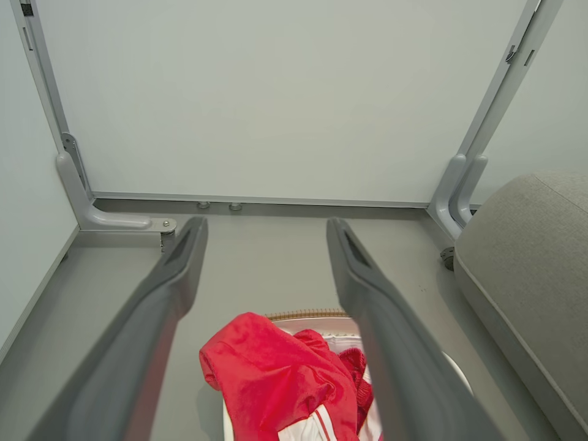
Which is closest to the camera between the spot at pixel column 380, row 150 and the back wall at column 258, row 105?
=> The back wall at column 258, row 105 is closer.
